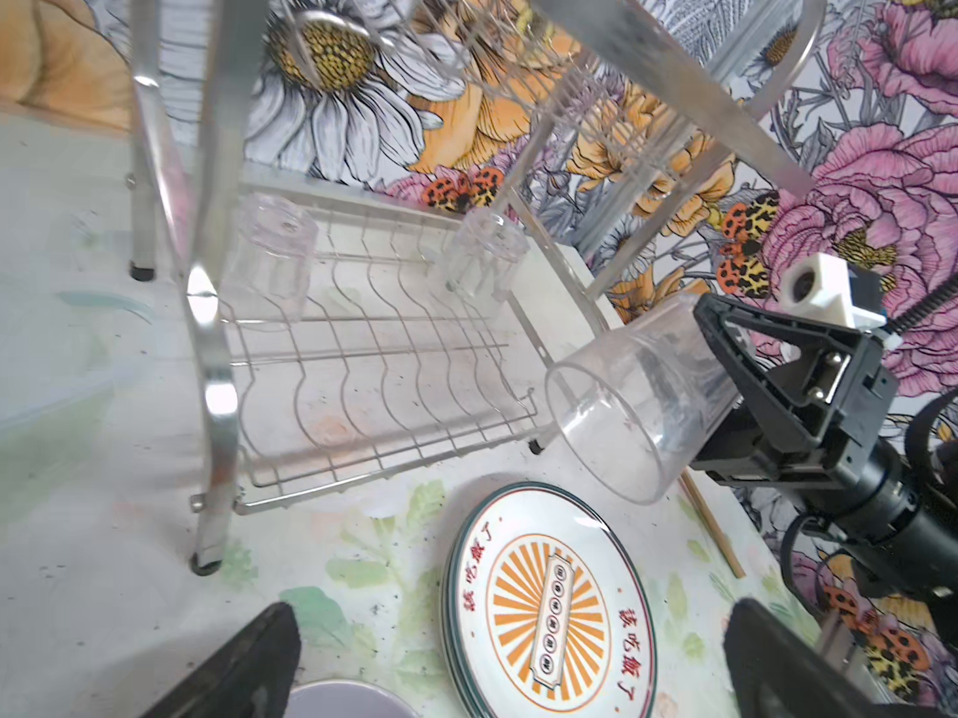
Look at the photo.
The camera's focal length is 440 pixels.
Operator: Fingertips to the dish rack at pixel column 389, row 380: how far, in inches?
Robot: I'd put it at 14.2 in.
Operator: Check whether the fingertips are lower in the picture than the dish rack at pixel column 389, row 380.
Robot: Yes.
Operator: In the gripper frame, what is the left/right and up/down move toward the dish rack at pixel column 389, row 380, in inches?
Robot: It's 4.6 in left and 4.2 in down.
